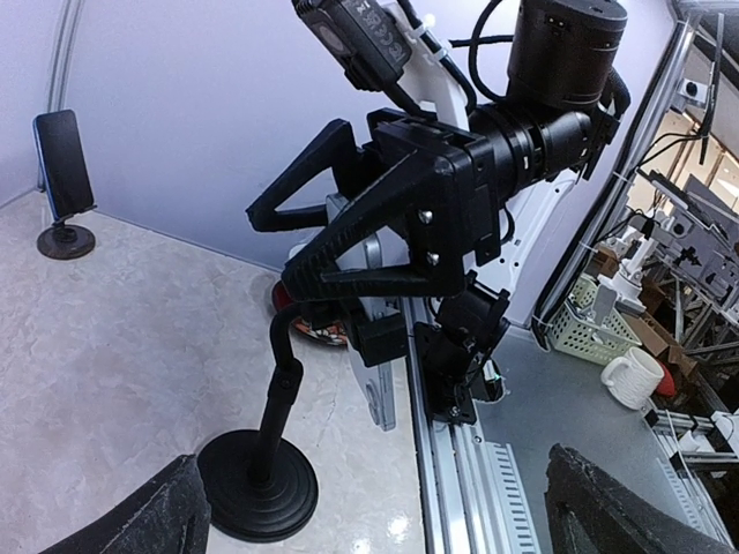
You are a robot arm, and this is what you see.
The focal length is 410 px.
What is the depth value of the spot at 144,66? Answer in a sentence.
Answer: Its depth is about 54.2 cm.
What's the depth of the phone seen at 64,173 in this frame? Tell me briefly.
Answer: Maybe 42.5 cm.
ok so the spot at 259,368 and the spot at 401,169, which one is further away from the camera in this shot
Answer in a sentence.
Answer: That would be the spot at 259,368.
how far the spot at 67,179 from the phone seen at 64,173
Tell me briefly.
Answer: roughly 1.0 cm
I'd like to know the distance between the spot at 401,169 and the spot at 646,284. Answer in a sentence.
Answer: It comes to 425.8 cm.
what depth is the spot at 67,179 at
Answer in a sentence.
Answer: It's 43.2 cm away.
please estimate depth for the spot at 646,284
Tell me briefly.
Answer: Depth: 342.5 cm.
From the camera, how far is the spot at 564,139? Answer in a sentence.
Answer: That's 20.5 cm.
